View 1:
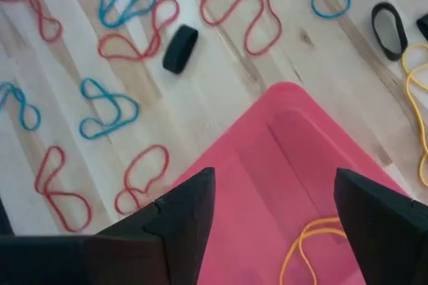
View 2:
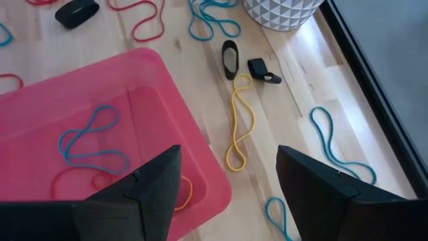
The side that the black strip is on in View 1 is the right.
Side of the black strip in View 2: right.
